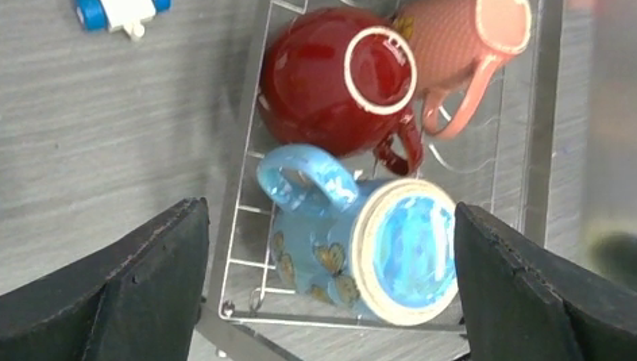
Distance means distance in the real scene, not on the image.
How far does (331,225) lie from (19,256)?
0.697 feet

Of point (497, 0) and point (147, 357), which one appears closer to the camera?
point (147, 357)

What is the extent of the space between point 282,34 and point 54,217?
0.20m

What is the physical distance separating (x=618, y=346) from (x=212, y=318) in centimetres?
36.4

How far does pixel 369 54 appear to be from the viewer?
0.36 m

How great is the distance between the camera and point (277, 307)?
477 millimetres

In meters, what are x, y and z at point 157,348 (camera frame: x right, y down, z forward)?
(-0.030, 0.031, 0.110)

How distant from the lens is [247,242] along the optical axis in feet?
1.52

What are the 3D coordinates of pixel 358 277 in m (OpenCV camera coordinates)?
(0.022, 0.053, 0.323)

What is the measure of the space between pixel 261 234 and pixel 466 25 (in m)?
0.22

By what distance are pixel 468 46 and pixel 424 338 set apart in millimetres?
278

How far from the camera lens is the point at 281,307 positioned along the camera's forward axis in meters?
0.48

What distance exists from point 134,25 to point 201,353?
0.803ft

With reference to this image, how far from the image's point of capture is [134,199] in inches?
16.82

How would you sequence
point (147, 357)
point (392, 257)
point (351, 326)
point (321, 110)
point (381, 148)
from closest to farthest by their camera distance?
point (147, 357) → point (392, 257) → point (321, 110) → point (381, 148) → point (351, 326)

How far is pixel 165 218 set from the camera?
130mm

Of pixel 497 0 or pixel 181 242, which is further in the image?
pixel 497 0

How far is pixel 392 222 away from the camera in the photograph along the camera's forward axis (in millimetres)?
333

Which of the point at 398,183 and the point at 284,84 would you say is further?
the point at 284,84

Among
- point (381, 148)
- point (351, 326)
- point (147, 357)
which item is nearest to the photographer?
point (147, 357)

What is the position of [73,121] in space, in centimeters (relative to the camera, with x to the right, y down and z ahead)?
(-17.1, -4.2, 41.0)

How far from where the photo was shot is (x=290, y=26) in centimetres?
40.3

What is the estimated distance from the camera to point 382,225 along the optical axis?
32.8 cm
